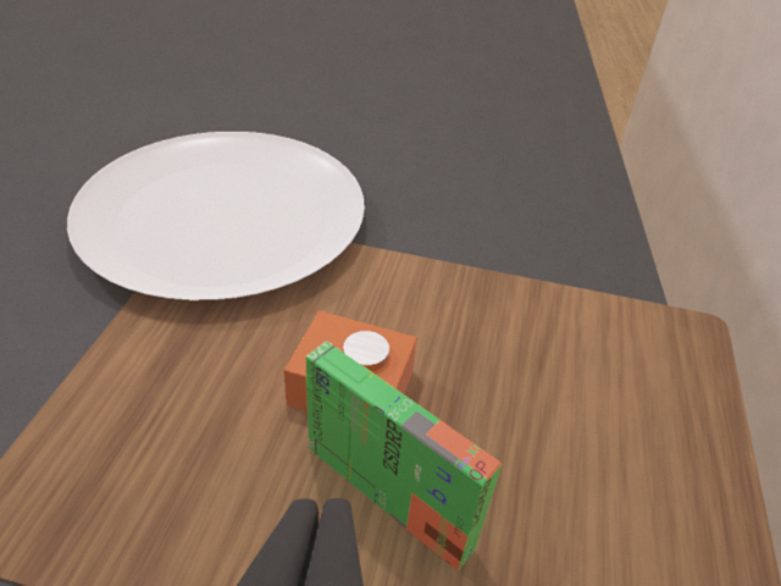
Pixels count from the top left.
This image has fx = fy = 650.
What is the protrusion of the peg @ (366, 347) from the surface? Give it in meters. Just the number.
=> 0.007
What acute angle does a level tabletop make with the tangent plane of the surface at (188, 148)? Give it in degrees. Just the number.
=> 29
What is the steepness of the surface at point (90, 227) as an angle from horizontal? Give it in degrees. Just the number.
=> 26
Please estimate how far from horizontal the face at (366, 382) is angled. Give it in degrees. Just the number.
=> 0
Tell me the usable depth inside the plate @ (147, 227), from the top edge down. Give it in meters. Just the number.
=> 0.016
